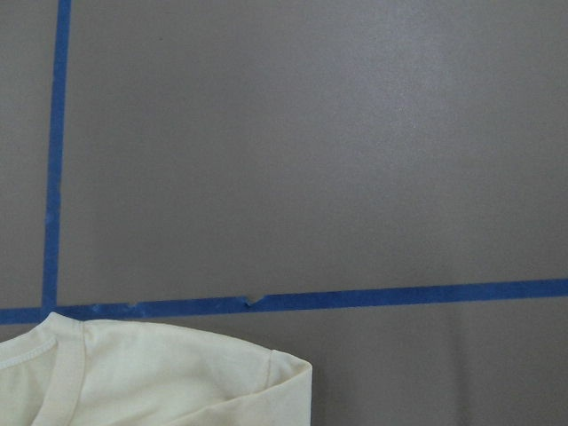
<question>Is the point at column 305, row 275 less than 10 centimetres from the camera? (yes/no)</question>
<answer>no</answer>
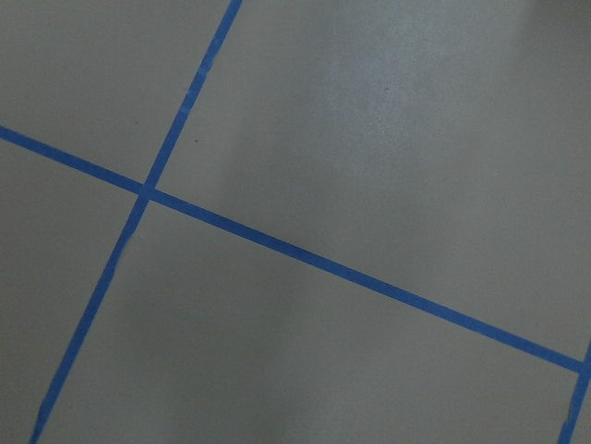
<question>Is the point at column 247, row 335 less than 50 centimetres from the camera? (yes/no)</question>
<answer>yes</answer>
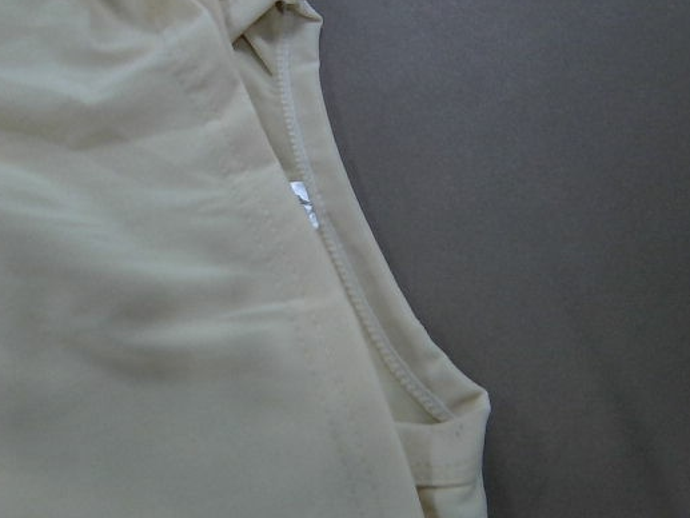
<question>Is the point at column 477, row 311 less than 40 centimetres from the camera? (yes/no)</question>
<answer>yes</answer>
